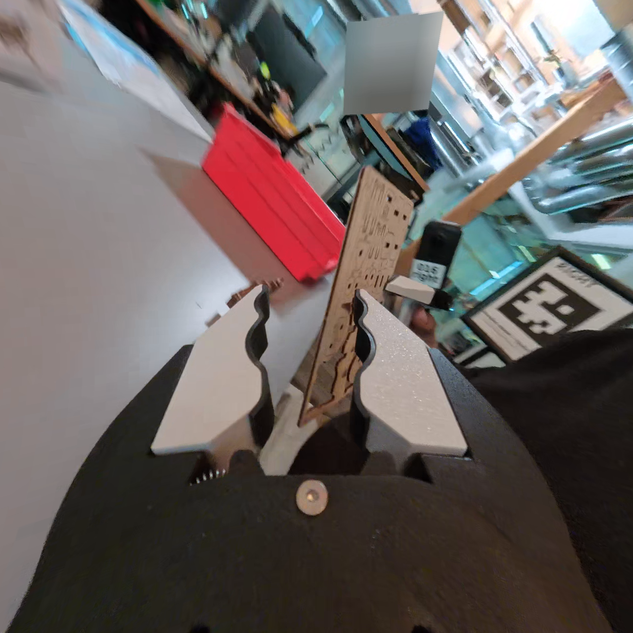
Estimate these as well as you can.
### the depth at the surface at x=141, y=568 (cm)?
4.2 centimeters

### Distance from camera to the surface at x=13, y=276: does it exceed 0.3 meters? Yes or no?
no

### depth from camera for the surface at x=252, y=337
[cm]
9.7 centimeters

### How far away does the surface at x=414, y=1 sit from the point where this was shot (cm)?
337.9 centimeters

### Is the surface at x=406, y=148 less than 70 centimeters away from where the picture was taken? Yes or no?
no

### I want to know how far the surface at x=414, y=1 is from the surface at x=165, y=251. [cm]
521.5 centimeters

